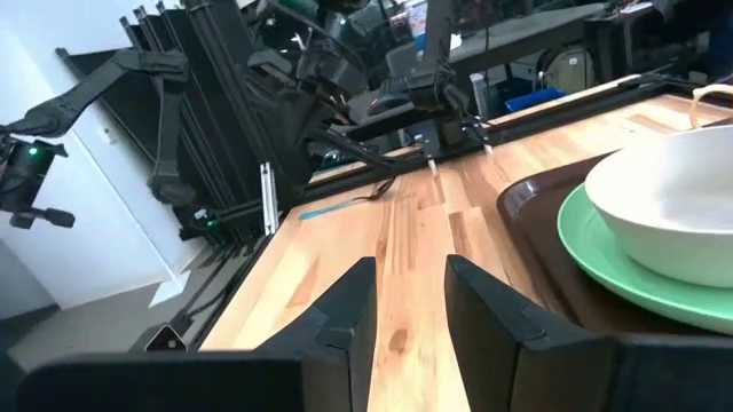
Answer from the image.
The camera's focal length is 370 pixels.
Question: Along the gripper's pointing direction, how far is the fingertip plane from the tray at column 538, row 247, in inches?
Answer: 9.7 inches.

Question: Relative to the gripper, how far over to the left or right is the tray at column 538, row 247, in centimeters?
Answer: Something like 16.1 centimeters right.

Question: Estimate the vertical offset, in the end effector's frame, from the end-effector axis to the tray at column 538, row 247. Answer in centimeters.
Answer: You'd move 11.8 centimeters down.

